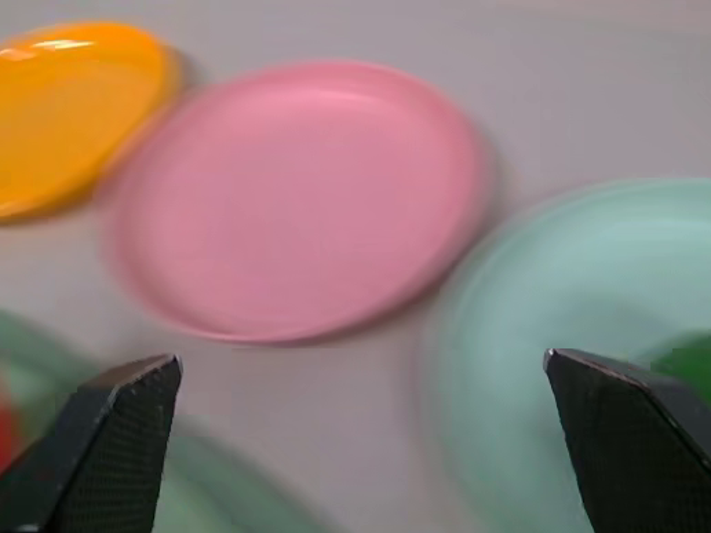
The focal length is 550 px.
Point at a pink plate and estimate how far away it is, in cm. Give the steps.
Pixel: (302, 196)
Opposite edges: (111, 255), (481, 149)
Size in pixels = sqrt((481 - 111)^2 + (255 - 149)^2) = 385 px
Real size ≈ 19.9 cm
Distance from the camera = focal length * real size / size in pixels = 550 * 19.9 / 385 = 28.4 cm
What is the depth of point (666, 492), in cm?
6.8
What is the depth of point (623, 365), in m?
0.083
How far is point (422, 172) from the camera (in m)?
0.284
